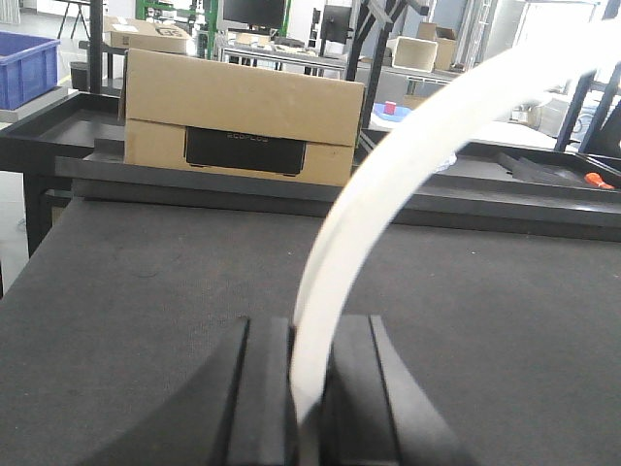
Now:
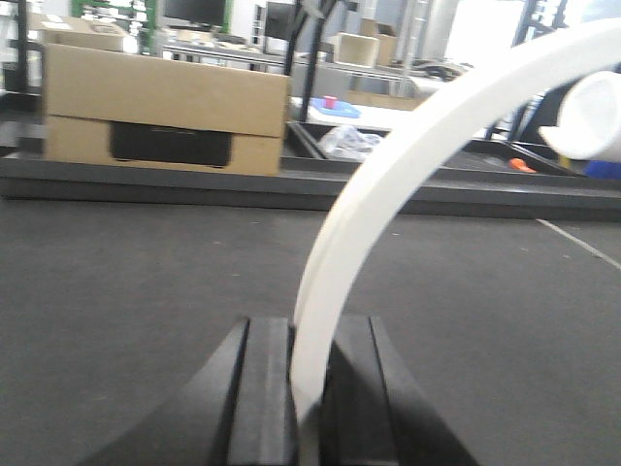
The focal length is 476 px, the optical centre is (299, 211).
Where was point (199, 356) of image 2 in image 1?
hidden
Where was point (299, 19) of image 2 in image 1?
[365, 24]
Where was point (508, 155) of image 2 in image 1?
[584, 169]
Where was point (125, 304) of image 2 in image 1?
[203, 314]
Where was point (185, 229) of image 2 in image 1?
[256, 237]
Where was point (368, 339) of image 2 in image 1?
on the gripper
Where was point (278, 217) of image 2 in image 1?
hidden
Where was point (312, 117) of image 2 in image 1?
[374, 124]
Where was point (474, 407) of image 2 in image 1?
[575, 451]
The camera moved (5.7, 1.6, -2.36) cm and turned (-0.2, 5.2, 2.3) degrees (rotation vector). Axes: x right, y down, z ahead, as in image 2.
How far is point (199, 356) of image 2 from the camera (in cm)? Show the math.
In image 1: hidden, so can't triangulate
Depth by eye ≈ 59.4 cm
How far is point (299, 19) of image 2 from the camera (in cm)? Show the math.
In image 1: (365, 24)
Lens distortion: small
Corrected for the turn = (365, 24) rotated by (0.2, -5.2, -2.3) degrees = (314, 22)
Parallax in x = 314 - 299 = 15 px
Pixels from centre = 314 - 299 = 15 px
Depth = (focal length · move right - pixels from centre · move ahead) / parallax = (476 · 5.7 - 15 · (-2.36)) / 15 = (2713.2 - (-35.4)) / 15 = 2748.6 / 15 = 183.2 cm
